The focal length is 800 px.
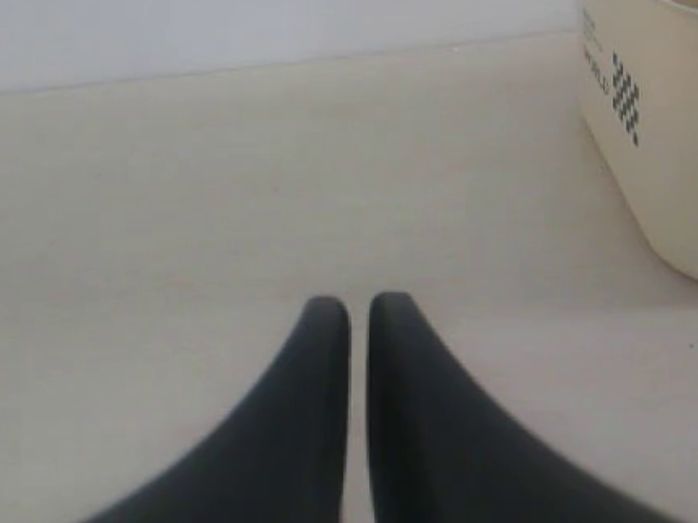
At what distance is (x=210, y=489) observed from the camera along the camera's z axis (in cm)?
7.0

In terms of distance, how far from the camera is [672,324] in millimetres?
387

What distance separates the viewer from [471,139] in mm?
543

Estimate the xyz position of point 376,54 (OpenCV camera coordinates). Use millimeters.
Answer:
(24, -176, 671)

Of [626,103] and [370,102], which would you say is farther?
[370,102]

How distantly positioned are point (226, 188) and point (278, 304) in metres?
0.130

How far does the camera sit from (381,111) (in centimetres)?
59.1

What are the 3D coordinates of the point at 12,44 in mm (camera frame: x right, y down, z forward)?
(-285, -183, 674)

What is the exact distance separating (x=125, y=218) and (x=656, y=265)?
12.62 inches

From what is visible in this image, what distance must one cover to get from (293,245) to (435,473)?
1.324 feet

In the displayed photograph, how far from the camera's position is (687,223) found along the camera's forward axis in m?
0.385

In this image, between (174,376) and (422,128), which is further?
(422,128)

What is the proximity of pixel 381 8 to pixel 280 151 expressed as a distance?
173 millimetres

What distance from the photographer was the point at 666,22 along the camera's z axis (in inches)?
13.52

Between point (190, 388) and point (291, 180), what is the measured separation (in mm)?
181

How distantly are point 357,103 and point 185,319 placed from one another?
0.247 meters

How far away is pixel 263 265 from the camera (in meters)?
0.462

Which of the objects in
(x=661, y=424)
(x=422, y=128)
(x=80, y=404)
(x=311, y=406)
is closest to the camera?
(x=311, y=406)

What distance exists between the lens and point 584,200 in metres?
0.472

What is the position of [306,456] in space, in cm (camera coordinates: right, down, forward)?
(-0.4, 1.8, 7.8)

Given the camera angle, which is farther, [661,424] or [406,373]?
[661,424]

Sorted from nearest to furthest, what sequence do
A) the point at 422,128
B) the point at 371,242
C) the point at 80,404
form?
the point at 80,404, the point at 371,242, the point at 422,128

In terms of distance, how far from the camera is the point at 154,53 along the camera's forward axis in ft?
2.212
